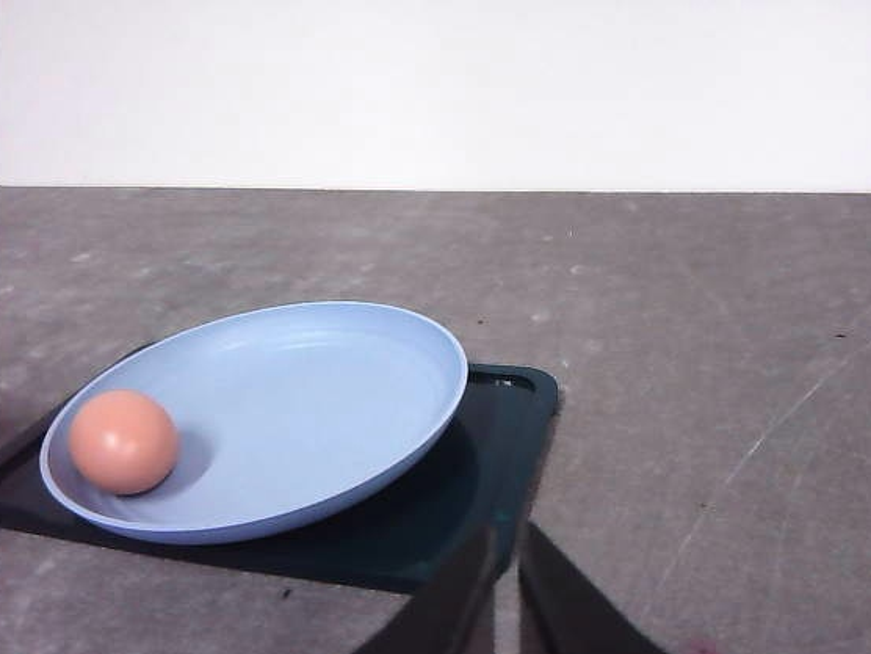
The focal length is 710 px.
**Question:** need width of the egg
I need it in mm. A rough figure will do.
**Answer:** About 50 millimeters

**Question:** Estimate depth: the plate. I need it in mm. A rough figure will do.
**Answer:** About 379 millimeters

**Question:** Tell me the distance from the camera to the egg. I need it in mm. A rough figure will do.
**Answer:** About 307 millimeters

